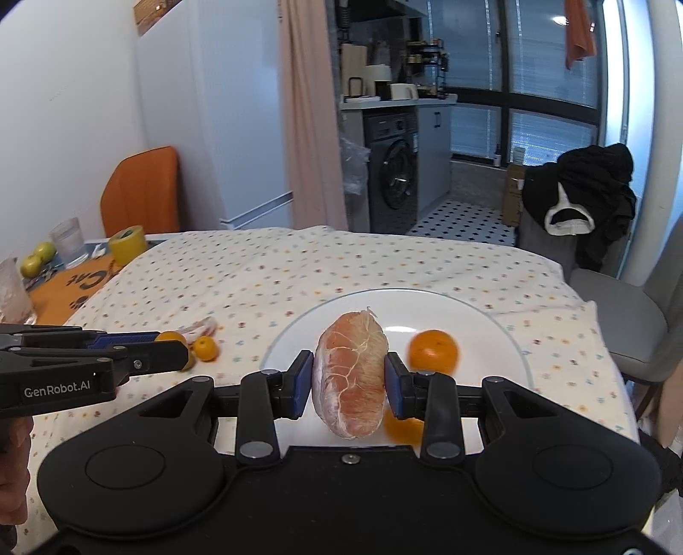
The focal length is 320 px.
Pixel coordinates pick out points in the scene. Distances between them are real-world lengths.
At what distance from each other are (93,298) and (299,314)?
358mm

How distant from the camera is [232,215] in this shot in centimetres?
102.8

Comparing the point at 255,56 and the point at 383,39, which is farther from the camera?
the point at 383,39

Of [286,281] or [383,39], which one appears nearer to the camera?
[286,281]

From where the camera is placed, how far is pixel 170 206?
944 millimetres

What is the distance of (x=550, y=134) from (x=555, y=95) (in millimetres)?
333

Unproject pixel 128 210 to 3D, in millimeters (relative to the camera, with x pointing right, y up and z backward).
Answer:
(-898, 290, -1034)

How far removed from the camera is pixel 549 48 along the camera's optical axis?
5.096 ft

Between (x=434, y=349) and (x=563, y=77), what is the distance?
2611mm

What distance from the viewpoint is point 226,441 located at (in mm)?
215

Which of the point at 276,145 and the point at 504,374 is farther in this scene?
the point at 276,145

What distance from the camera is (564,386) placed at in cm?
22.5

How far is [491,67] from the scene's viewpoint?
1946 mm

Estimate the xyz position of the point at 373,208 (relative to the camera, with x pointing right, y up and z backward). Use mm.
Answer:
(124, 402, -1708)

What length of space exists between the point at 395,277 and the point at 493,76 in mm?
2528

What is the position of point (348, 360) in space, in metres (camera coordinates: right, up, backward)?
(-0.001, -0.032, -0.130)

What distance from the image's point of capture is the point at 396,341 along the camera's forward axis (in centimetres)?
28.5

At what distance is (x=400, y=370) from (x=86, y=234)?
57.01 inches

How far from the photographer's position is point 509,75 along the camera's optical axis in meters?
1.88

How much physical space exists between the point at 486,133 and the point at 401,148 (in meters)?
1.07

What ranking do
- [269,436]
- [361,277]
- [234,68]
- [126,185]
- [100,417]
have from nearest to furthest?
[269,436] < [100,417] < [361,277] < [234,68] < [126,185]

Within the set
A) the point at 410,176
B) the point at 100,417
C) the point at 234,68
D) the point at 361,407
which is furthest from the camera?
the point at 410,176

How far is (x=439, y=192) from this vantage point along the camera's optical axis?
8.012 ft
